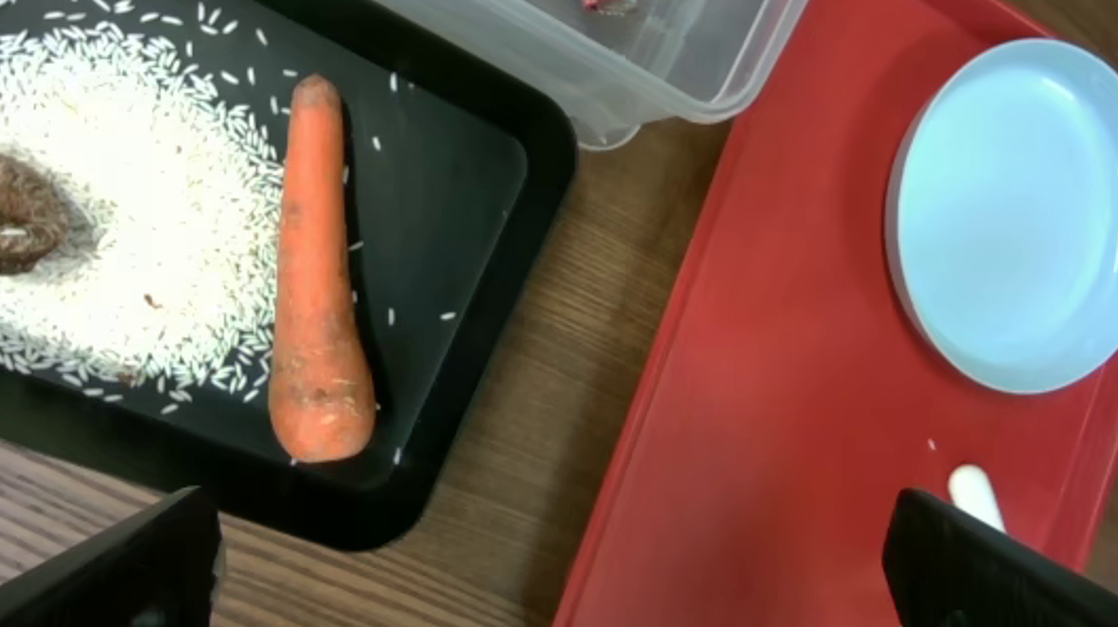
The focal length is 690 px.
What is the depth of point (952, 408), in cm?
37.3
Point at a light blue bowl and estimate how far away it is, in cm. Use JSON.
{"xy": [1026, 195], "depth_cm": 37.7}
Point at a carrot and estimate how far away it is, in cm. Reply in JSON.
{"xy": [320, 372], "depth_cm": 24.7}
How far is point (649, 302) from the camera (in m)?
0.32
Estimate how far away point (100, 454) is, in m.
0.24
